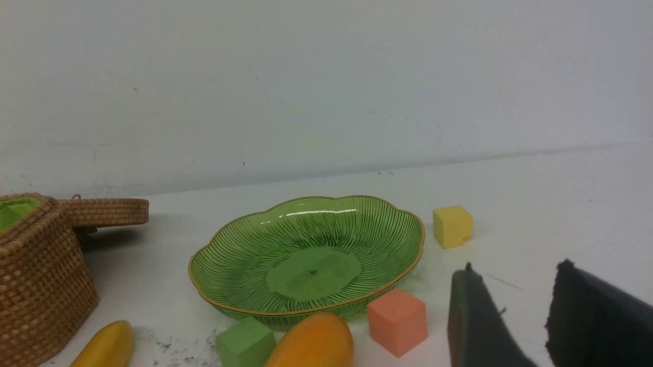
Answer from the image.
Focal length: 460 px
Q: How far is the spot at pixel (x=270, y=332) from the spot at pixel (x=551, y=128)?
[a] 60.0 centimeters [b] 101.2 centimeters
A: a
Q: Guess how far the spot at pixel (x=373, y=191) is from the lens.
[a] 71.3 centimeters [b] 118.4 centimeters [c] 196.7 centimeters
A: a
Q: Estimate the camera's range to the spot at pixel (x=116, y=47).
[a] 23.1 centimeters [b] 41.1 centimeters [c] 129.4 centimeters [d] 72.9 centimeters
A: d
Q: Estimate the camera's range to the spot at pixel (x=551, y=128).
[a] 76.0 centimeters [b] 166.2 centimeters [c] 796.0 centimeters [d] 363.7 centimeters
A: a
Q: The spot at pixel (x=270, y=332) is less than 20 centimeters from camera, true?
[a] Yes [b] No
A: b
